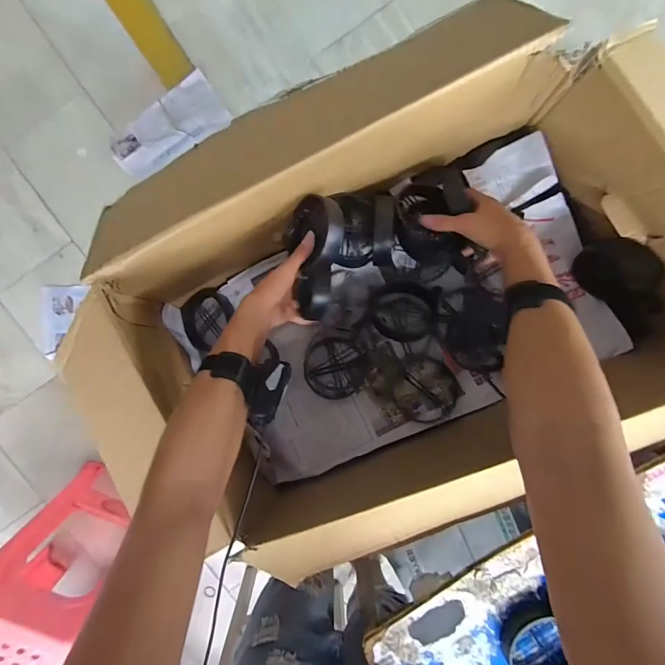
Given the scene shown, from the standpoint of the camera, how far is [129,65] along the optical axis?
3.343 ft

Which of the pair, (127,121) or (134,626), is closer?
(134,626)

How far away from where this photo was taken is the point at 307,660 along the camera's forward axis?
0.496 metres

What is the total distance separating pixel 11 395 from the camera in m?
1.190

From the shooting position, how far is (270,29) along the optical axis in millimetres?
1033

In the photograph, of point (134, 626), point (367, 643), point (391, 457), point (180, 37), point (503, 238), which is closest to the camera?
point (134, 626)

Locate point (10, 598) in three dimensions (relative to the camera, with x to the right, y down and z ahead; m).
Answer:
(-0.733, 0.605, 0.824)

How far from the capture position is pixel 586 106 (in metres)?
0.396

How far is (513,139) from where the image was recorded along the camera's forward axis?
0.521 metres

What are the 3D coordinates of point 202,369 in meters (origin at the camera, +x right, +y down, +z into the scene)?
(-0.144, 0.041, 0.400)

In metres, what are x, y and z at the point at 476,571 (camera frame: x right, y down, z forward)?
(0.179, 0.295, 0.447)

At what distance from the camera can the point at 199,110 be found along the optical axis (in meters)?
1.064

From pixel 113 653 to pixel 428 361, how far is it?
1.603 ft

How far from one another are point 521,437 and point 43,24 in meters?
1.469

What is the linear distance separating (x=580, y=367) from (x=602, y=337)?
30.0 cm

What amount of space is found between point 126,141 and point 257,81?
42.3cm

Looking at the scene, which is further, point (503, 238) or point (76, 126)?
point (76, 126)

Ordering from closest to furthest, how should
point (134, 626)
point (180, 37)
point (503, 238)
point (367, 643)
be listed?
1. point (134, 626)
2. point (503, 238)
3. point (367, 643)
4. point (180, 37)

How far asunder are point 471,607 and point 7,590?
1.016 meters

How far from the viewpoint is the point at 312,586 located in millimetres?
588

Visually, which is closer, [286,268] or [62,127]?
[286,268]

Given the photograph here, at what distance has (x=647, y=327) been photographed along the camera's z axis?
1.649ft

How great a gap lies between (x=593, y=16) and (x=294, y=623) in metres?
1.640
